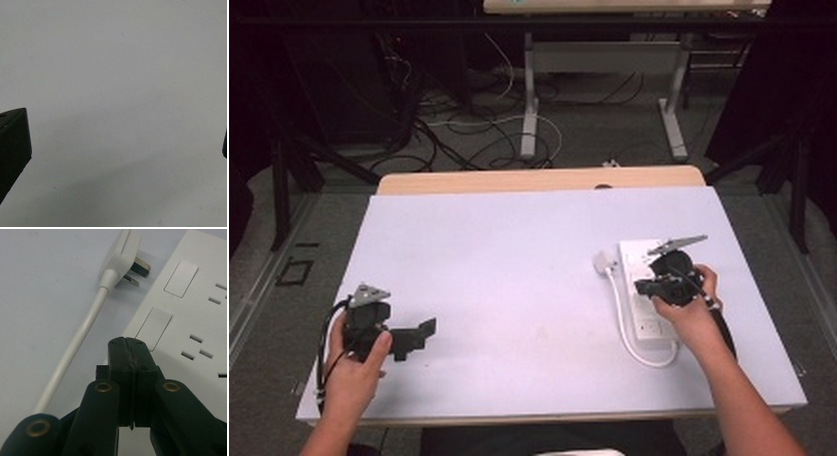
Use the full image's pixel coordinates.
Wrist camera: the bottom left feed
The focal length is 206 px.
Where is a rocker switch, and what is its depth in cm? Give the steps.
Location: (152, 325)
Edges: (143, 322), (162, 333)
Apparent span = sqrt((162 - 143)^2 + (333 - 322)^2) = 22 px
True span ≈ 1.5 cm
Depth = focal length * true span / apparent span = 206 * 1.5 / 22 = 14.0 cm
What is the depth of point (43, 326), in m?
0.169
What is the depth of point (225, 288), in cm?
13.8
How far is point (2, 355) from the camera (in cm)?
16.3
